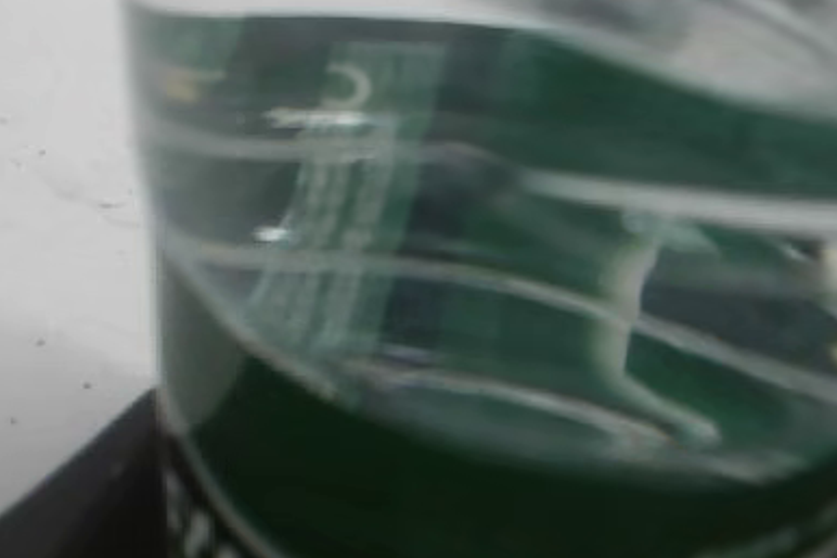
Where is the bottle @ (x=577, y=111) left-right relative to the gripper fingers, and how far?
(A) left 2.8 cm
(B) right 2.8 cm
B
The bottle: still ahead of the fingertips after they advance 30 cm in the direction they face?
(A) No
(B) Yes
A
